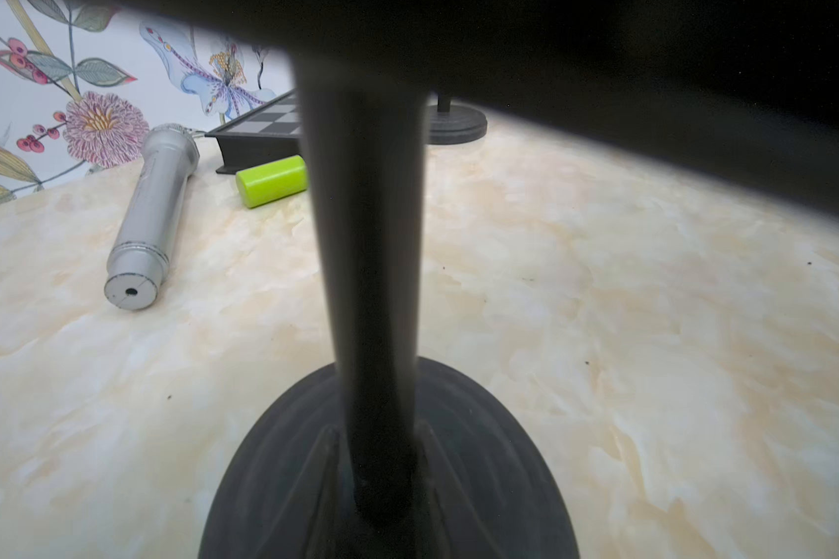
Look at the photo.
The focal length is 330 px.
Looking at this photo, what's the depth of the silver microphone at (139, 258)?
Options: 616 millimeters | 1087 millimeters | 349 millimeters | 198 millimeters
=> 198 millimeters
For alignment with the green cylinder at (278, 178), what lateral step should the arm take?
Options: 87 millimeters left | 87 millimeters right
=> 87 millimeters left
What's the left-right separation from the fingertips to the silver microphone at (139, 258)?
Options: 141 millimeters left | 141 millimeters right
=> 141 millimeters left
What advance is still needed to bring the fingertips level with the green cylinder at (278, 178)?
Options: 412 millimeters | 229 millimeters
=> 229 millimeters
